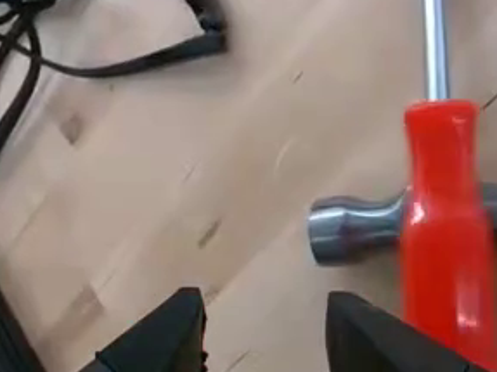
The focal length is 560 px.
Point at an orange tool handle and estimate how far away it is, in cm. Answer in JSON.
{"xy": [445, 224], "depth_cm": 12.4}
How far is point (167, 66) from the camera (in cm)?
21.2
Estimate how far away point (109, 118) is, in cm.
22.6
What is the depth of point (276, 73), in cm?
18.6
